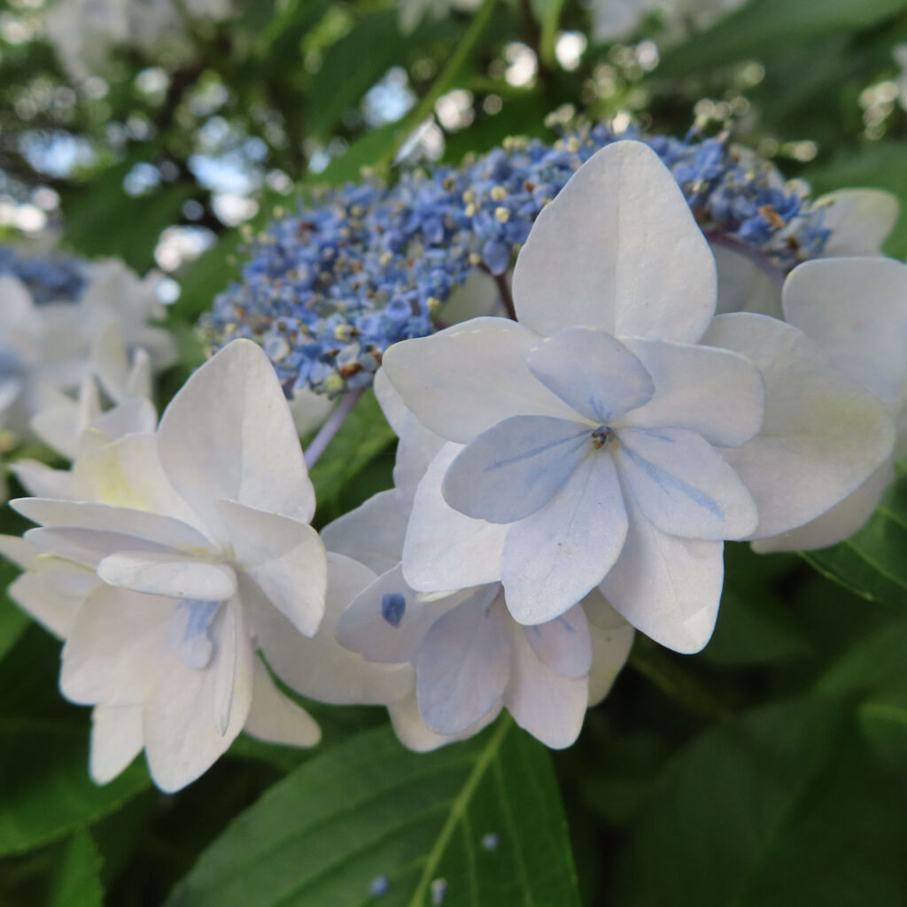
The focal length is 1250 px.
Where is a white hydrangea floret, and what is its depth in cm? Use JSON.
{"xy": [624, 417], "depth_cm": 11.7}
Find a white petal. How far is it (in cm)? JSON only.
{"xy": [802, 424], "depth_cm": 11.7}
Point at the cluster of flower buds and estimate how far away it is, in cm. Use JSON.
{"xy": [469, 228], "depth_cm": 14.0}
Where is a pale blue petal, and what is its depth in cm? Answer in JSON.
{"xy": [565, 544], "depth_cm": 11.7}
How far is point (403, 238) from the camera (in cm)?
14.6
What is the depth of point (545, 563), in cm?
11.6
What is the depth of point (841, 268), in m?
0.127
